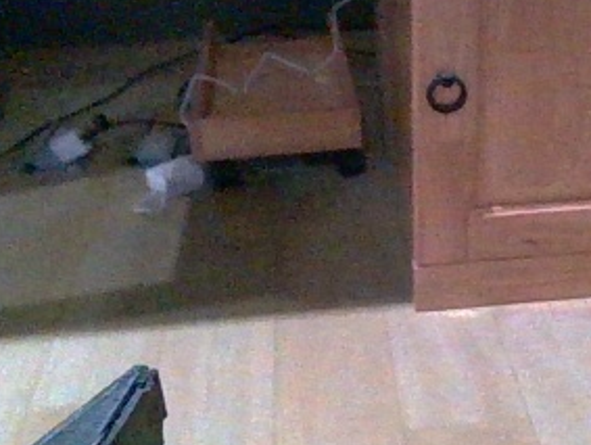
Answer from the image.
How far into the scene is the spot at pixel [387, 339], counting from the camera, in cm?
96.1 cm.
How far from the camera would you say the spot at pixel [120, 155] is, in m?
1.414 m.
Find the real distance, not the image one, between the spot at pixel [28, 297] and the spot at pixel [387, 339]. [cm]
46.5 cm.
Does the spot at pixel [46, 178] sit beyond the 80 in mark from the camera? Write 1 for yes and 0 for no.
0
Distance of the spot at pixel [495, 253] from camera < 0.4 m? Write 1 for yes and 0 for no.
0
